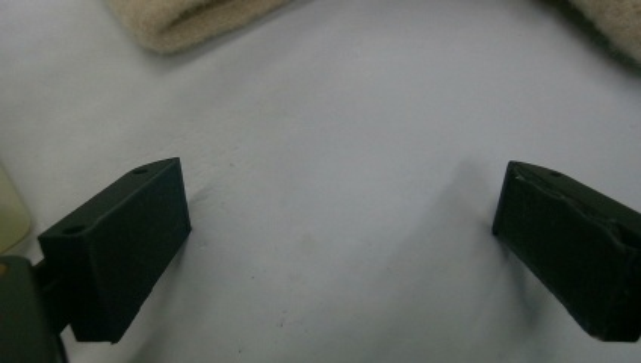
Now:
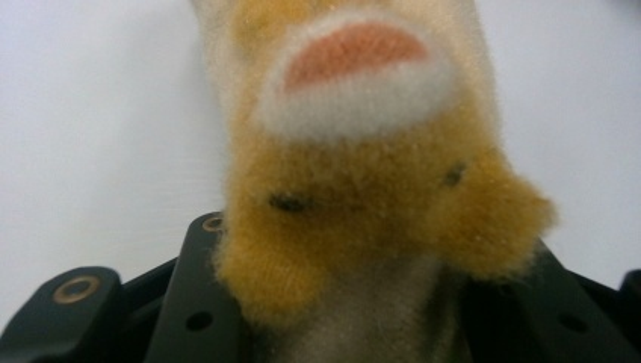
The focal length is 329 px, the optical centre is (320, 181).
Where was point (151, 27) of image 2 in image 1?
out of view
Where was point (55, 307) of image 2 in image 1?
on the gripper
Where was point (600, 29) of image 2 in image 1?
out of view
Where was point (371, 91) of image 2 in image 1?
out of view
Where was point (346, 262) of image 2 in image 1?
out of view
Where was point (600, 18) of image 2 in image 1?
out of view
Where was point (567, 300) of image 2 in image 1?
on the gripper
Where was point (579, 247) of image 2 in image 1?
out of view
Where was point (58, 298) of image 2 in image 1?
on the gripper
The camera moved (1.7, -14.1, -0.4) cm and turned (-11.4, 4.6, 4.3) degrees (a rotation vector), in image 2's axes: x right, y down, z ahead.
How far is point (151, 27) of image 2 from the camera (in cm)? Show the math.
In image 1: out of view, so can't triangulate
Estimated depth ≈ 14.6 cm
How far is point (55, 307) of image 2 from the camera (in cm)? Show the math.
In image 1: it moves with the camera, so can't triangulate
Estimated depth ≈ 5.8 cm
